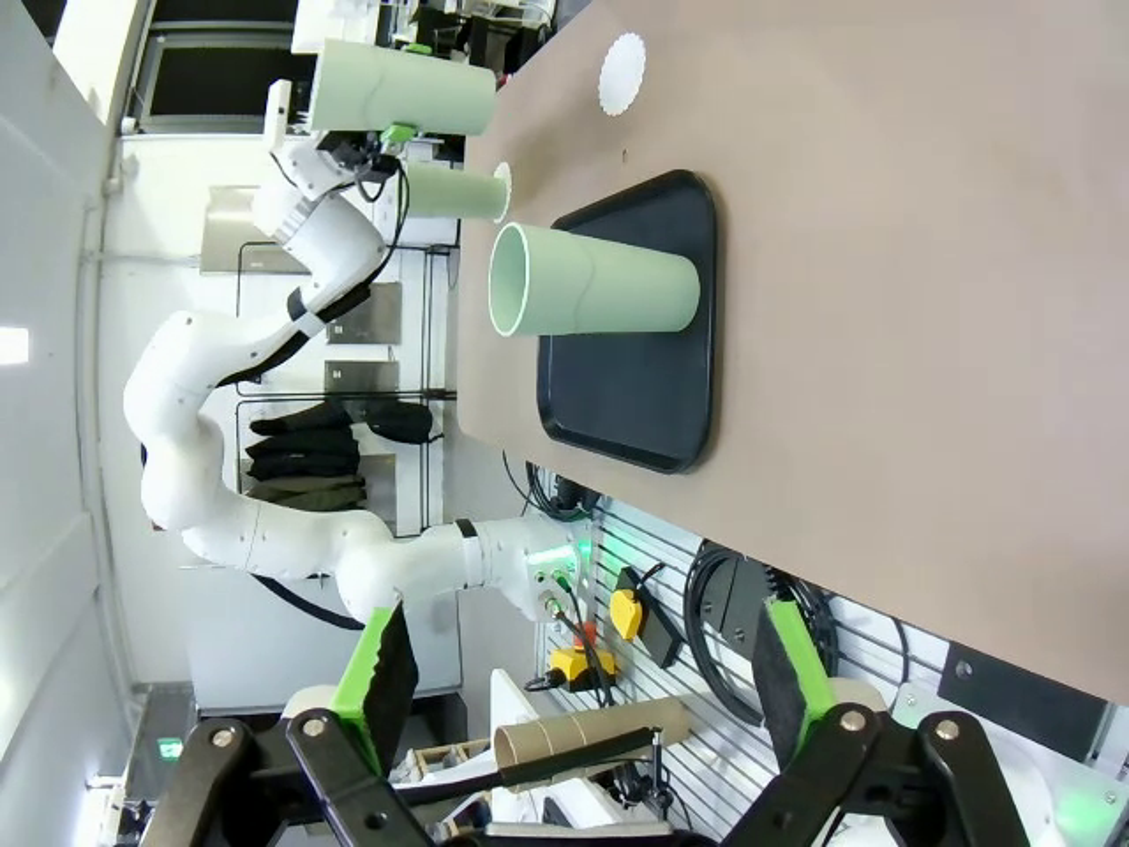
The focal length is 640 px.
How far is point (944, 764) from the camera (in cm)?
8.0
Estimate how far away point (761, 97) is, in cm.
42.7
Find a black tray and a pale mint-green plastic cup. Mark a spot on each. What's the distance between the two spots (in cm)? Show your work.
Black tray: at (625, 396), depth: about 63.3 cm
Pale mint-green plastic cup: at (558, 283), depth: about 44.9 cm
Gap in the image plane: about 9.4 cm
Depth gap = 63.3 - 44.9 = 18.4 cm
Distance = sqrt(gap in the image plane^2 + depth gap^2) = sqrt(9.4^2 + 18.4^2) = 20.7 cm
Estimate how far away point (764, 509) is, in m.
0.454
